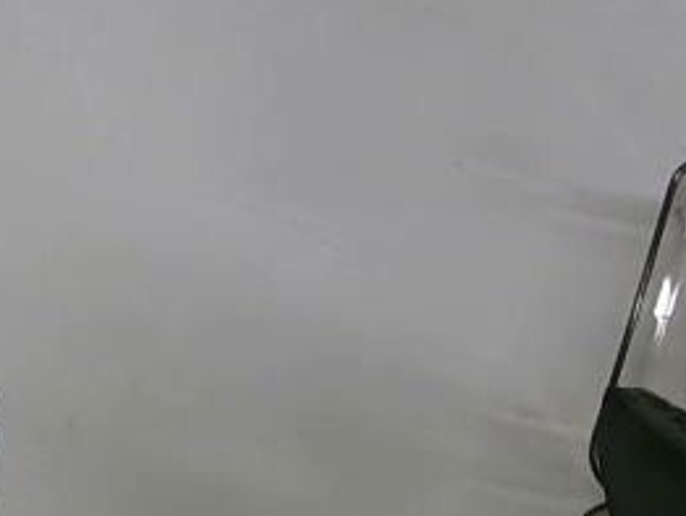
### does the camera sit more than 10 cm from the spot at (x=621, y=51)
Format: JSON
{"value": true}

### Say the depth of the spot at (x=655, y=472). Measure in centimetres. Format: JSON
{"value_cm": 12.4}

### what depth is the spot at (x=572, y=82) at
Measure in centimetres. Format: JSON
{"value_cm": 29.5}

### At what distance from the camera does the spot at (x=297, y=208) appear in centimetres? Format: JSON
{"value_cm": 32.1}

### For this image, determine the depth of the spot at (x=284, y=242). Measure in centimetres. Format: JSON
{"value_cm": 32.1}

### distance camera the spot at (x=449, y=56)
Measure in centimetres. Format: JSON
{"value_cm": 31.0}

